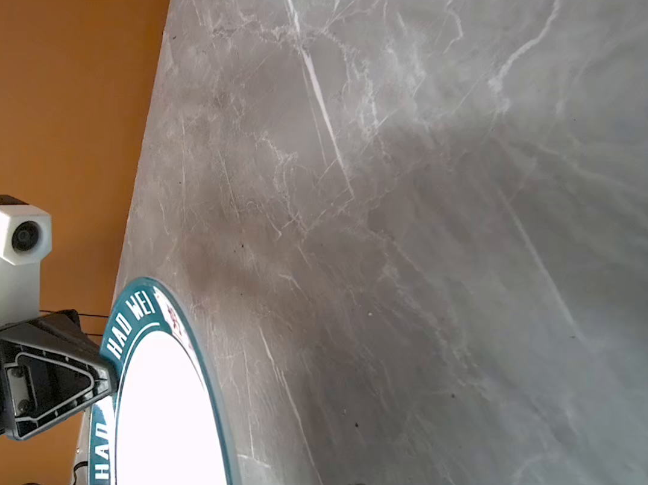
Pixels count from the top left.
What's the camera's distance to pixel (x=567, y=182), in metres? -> 0.175
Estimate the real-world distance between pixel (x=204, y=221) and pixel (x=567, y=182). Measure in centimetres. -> 30.4
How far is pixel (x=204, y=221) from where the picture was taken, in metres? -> 0.398
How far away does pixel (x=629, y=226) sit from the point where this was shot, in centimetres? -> 15.9
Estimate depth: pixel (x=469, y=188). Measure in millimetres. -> 201
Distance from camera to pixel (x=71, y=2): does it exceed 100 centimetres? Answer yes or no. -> no
